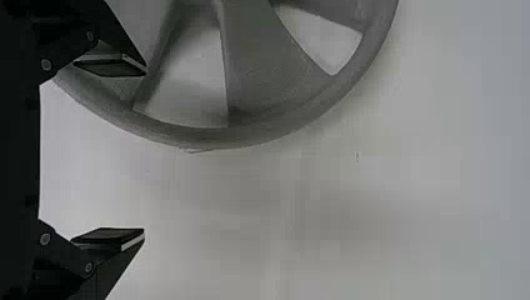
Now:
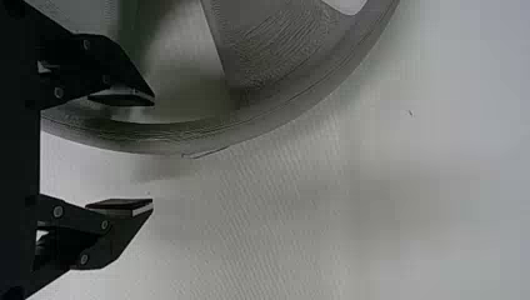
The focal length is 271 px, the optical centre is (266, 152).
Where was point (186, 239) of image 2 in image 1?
[172, 210]
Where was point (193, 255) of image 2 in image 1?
[173, 223]
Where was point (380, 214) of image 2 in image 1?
[317, 224]
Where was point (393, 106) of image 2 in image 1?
[346, 148]
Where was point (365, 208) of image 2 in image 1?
[307, 217]
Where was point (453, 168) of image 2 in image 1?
[378, 203]
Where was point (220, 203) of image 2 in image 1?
[202, 190]
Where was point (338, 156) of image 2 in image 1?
[296, 176]
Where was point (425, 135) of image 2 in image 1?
[364, 175]
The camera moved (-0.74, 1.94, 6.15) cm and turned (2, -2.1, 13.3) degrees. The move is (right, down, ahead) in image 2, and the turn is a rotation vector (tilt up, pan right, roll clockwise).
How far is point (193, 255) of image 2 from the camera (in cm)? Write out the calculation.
In image 1: (173, 223)
Lens distortion: small
With the camera's turn undone = (173, 223) rotated by (-2, 2.1, -13.3) degrees = (203, 251)
Shift in x = 203 − 193 = 10 px
Pixels from centre = 203 − 266 = -63 px
Depth = (focal length × move right − pixels from centre × move ahead) / shift = (271 × (-0.74) − (-63) × 6.15) / 10 = (-200.54 − (-387.45)) / 10 = 186.91 / 10 = 18.7 cm
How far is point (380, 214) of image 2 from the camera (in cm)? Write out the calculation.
In image 1: (317, 224)
Lens distortion: small
With the camera's turn undone = (317, 224) rotated by (-2, 2.1, -13.3) degrees = (344, 220)
Shift in x = 344 − 380 = -36 px
Pixels from centre = 344 − 266 = 78 px
Depth = (focal length × move right − pixels from centre × move ahead) / shift = (271 × (-0.74) − 78 × 6.15) / (-36) = (-200.54 − 479.7) / (-36) = -680.24 / (-36) = 18.9 cm
